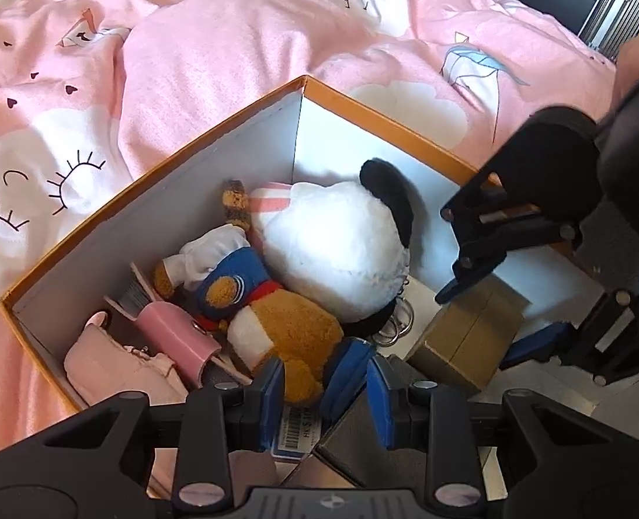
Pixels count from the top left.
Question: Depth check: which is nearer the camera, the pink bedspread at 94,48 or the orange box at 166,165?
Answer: The orange box.

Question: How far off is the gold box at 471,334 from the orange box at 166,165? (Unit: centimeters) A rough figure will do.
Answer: 18 cm.

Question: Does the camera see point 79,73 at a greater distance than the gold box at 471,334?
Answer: Yes.

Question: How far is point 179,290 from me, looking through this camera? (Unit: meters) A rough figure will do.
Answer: 0.23 m.

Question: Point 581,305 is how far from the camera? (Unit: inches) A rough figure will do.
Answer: 9 in.

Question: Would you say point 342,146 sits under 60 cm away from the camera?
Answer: Yes.

